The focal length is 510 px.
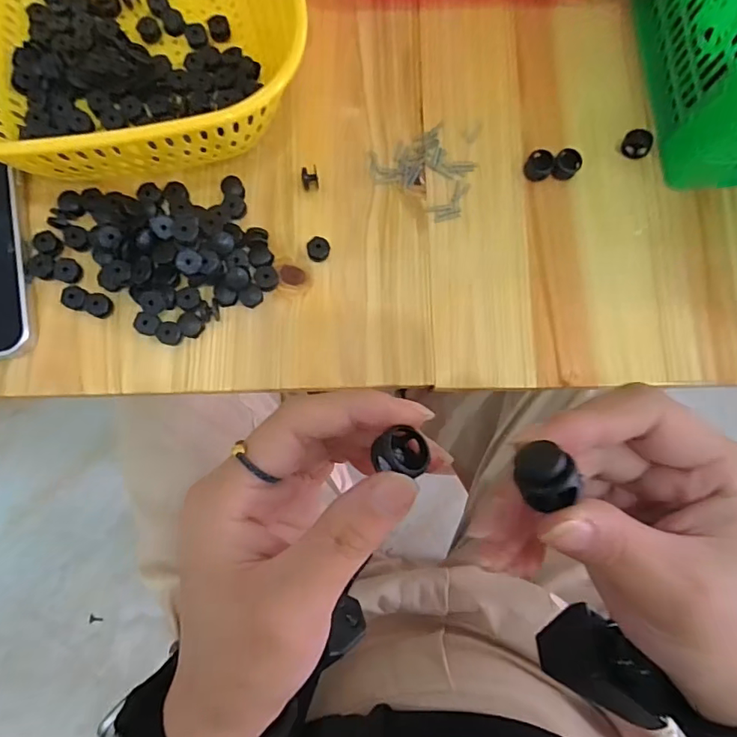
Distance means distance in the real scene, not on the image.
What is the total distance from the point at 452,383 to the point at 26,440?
104.6 centimetres

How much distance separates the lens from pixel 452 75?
0.332 meters

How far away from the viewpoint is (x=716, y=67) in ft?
0.953

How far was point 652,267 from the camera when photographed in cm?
31.8

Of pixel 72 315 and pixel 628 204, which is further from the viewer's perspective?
pixel 628 204

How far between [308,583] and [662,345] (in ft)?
0.879

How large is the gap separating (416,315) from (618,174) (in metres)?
0.163

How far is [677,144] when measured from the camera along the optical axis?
31.4 centimetres

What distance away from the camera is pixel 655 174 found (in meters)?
0.327

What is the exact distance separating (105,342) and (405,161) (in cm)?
21.2

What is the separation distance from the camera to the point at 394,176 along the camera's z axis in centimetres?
31.7

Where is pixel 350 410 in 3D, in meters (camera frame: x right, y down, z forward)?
(-0.006, 0.013, 0.157)

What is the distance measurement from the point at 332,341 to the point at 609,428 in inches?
7.10

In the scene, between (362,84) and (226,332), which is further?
(362,84)

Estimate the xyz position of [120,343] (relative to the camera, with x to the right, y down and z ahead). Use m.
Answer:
(-0.143, -0.015, 0.292)

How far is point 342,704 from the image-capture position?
1.006 feet

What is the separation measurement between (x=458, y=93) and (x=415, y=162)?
58mm

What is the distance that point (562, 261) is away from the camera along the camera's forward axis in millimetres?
316

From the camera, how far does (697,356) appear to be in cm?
31.0

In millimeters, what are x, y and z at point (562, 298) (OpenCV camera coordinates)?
(120, -43, 311)
